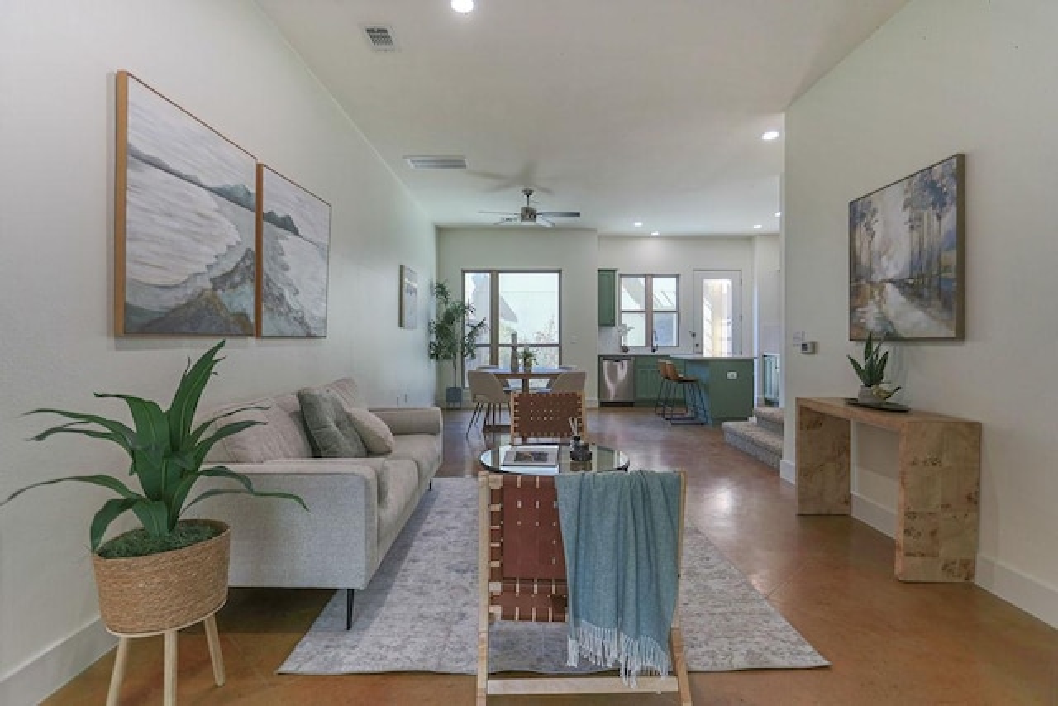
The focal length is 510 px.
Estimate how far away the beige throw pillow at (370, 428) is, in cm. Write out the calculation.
Opposite edges: (359, 407), (386, 455)
True size: about 33.2 cm
Size in pixels = sqrt((386 - 359)^2 + (455 - 407)^2) = 55 px
Distance = focal length * true size / size in pixels = 510 * 33.2 / 55 = 307.9 cm
